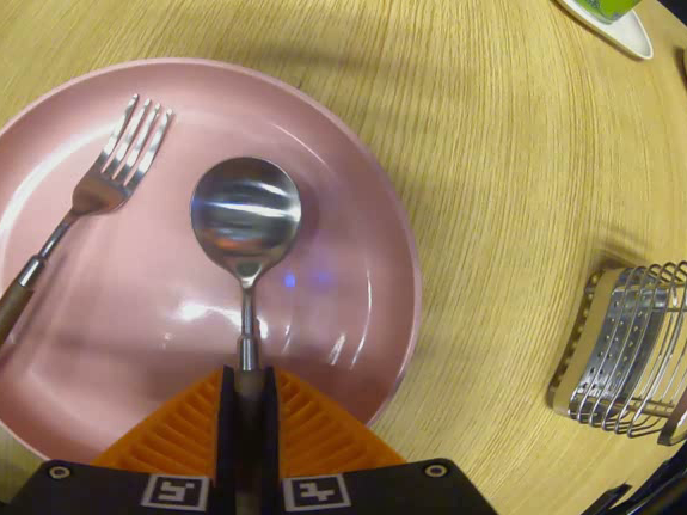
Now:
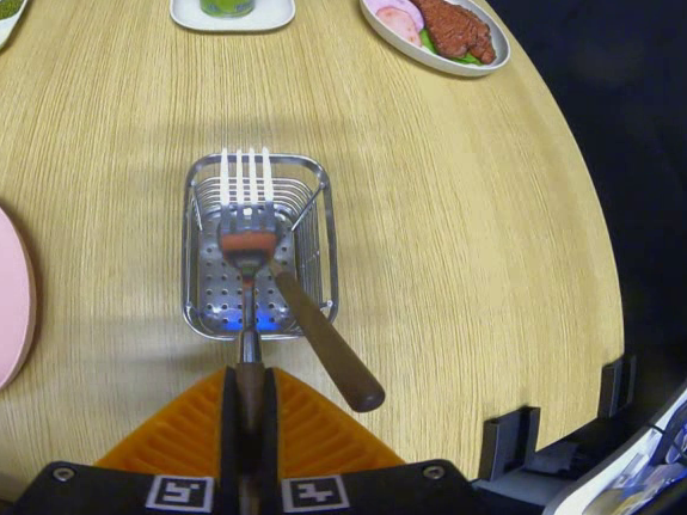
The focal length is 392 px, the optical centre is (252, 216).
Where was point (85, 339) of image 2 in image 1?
[406, 411]
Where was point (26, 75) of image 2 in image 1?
out of view
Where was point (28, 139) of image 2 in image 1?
[372, 48]
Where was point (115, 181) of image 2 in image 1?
[515, 175]
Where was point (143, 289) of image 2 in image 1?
[513, 353]
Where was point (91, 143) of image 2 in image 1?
[481, 101]
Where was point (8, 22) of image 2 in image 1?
out of view
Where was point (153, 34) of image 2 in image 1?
out of view
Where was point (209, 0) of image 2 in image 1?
out of view
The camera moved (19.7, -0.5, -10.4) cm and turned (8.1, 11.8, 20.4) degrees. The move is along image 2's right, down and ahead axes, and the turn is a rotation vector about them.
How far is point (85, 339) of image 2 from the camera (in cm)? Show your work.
In image 1: (406, 411)
Lens distortion: too large to triangulate
Depth ≈ 25.3 cm
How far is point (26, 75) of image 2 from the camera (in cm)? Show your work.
In image 1: out of view, so can't triangulate
Depth ≈ 34.5 cm
